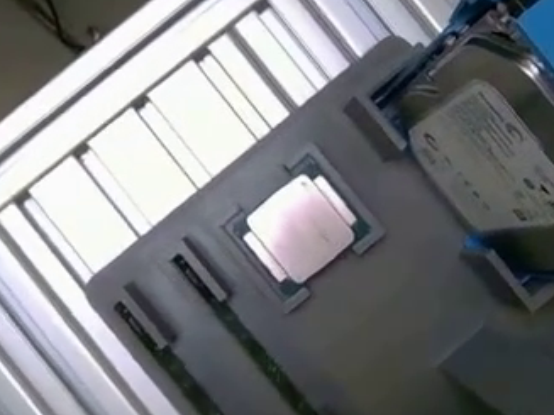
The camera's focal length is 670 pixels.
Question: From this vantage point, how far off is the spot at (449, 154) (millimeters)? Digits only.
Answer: 288

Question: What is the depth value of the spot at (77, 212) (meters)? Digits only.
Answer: 0.343

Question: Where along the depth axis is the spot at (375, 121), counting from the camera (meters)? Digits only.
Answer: 0.303

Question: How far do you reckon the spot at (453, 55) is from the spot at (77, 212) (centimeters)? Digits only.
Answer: 20.7

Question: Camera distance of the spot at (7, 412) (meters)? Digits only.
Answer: 0.341

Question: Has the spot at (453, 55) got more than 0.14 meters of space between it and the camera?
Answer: Yes

